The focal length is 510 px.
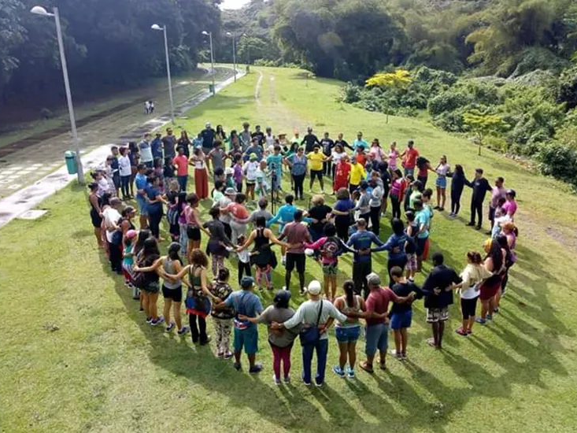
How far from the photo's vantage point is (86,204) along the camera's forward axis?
1513 cm

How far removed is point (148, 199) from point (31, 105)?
3031 cm

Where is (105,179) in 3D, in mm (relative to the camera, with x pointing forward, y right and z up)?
(12387, -4425, 902)

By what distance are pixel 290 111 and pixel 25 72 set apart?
709 inches

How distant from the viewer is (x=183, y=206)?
1043 centimetres

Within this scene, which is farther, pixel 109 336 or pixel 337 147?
pixel 337 147

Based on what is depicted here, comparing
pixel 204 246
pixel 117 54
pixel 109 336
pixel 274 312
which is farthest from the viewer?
pixel 117 54

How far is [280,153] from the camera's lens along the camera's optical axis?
583 inches

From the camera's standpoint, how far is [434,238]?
12714 mm

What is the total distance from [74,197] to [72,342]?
8553 millimetres

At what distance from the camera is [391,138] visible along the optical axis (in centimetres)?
2582

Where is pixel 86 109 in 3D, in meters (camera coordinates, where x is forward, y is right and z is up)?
(36.43, -14.30, 7.62)

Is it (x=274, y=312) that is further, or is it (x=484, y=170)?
(x=484, y=170)

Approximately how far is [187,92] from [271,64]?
33.8 metres

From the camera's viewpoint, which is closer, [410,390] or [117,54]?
[410,390]

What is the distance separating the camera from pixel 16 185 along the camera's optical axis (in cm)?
1749

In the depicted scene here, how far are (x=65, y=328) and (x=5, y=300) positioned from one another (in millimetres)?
1850

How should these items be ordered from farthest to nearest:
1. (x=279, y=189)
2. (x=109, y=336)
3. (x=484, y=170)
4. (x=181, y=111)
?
(x=181, y=111)
(x=484, y=170)
(x=279, y=189)
(x=109, y=336)

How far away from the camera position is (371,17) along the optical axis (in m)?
54.7

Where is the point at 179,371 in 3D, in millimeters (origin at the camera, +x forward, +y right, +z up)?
(7483, -1583, -2254)

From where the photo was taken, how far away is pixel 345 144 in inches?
617

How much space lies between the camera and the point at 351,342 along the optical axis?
23.4 ft

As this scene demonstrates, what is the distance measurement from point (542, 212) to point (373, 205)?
25.0 ft
